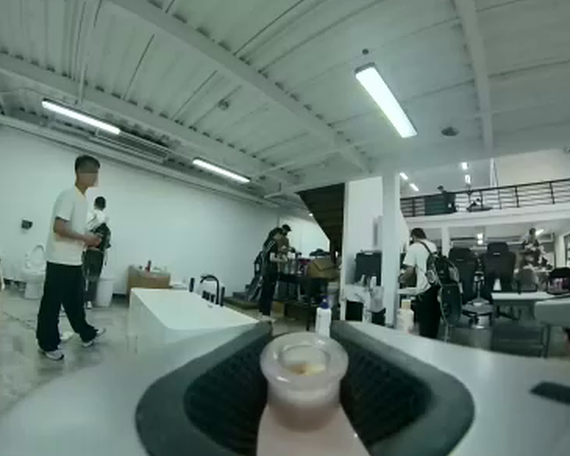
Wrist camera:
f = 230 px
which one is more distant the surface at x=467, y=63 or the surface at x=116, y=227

surface at x=116, y=227

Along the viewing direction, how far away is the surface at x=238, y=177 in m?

3.19

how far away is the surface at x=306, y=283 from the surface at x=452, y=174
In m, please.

3.57

